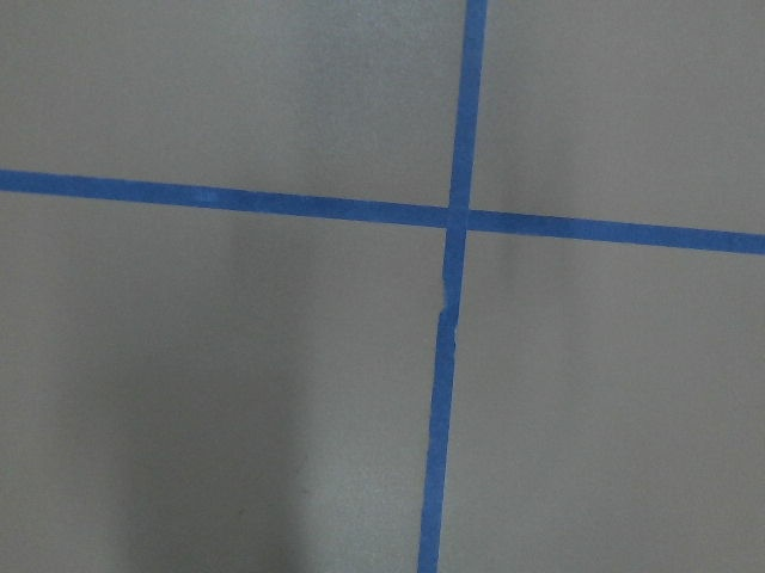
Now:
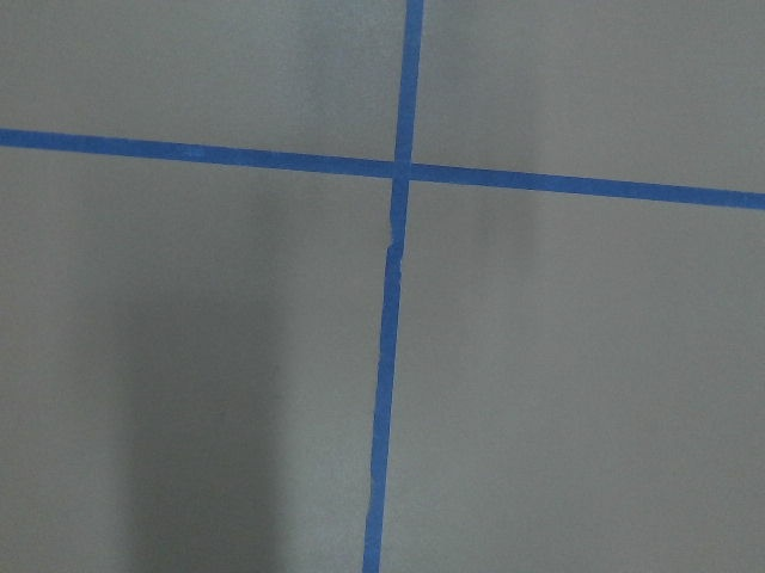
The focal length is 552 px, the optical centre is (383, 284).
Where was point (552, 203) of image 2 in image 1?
[640, 258]
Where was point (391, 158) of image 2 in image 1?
[444, 203]
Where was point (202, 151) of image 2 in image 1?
[215, 194]
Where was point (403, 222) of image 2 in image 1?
[458, 281]
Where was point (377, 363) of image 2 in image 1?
[425, 451]
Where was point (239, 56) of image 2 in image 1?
[260, 78]
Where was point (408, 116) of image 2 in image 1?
[466, 151]
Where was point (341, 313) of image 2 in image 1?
[382, 391]
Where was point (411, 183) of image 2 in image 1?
[469, 234]
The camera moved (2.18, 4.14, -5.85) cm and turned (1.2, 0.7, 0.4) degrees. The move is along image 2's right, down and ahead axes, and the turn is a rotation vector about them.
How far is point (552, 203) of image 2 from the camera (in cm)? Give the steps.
Same point in image 1: (640, 258)
Lens distortion: small
Corrected for the turn = (640, 258) rotated by (-1.2, -0.7, -0.4) degrees = (631, 268)
Parallax in x = 631 − 552 = 79 px
Pixels from centre = 631 − 383 = 248 px
Depth = (focal length × move right − pixels from centre × move ahead) ÷ parallax = (552 × 2.18 − 248 × (-5.85)) ÷ 79 = (1203.36 − (-1450.8)) ÷ 79 = 2654.16 ÷ 79 = 33.6 cm
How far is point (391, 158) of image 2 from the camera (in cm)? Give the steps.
Same point in image 1: (444, 203)
Lens distortion: small
Corrected for the turn = (444, 203) rotated by (-1.2, -0.7, -0.4) degrees = (436, 214)
Parallax in y = 214 − 158 = 56 px
Pixels from centre = 214 − 284 = -70 px
Depth = (focal length × move down − pixels from centre × move ahead) ÷ parallax = (552 × 4.14 − (-70) × (-5.85)) ÷ 56 = (2285.28 − 409.5) ÷ 56 = 1875.78 ÷ 56 = 33.5 cm
